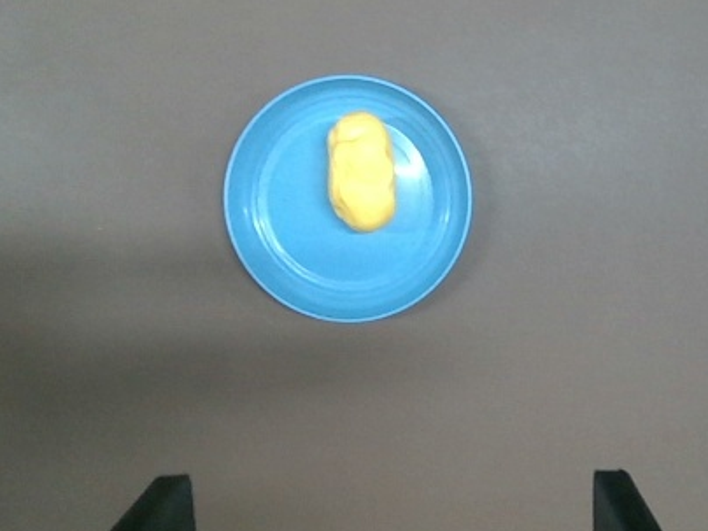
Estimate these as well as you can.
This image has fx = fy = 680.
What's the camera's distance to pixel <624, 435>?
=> roughly 0.571 m
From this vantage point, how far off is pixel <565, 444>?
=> roughly 0.577 m
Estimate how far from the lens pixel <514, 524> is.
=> roughly 0.591 m
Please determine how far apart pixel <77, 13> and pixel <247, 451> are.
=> roughly 0.388 m
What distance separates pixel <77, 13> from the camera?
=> roughly 0.569 m
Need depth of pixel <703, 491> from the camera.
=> roughly 0.571 m
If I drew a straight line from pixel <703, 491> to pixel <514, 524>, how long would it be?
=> roughly 0.170 m
